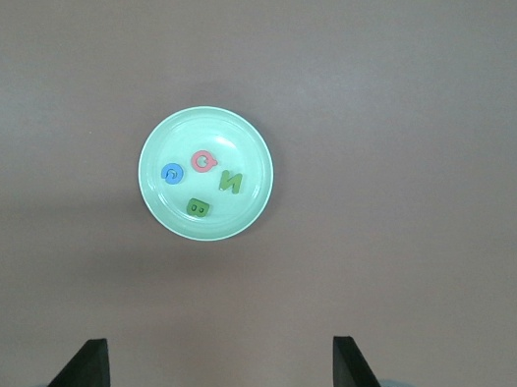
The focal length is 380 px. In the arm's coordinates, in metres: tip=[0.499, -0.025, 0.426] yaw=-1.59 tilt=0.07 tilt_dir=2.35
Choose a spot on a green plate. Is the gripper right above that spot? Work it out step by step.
Green plate: pixel (250, 140)
Going straight down, the gripper lands at: (249, 199)
Error right in the picture ~ 0.003 m
Error up in the picture ~ 0.088 m
Picture right, in the arm's axes = (cos(yaw), sin(yaw)) = (cos(-1.59), sin(-1.59)) = (-0.019, -1.000)
Picture up, in the arm's axes = (-sin(yaw), cos(yaw)) = (1.000, -0.019)
Move = error right * picture right + error up * picture up = 0.003 * (-0.019, -1.000) + 0.088 * (1.000, -0.019) = (0.088, -0.005) m
Target = tip + move = (0.499, -0.025) + (0.088, -0.005) = (0.587, -0.030) m
Distance to move = sqrt(0.088**2 + (-0.005)**2) = 0.088 m
Lined up (within 0.02 m)? 0.088 >= 0.02, so no
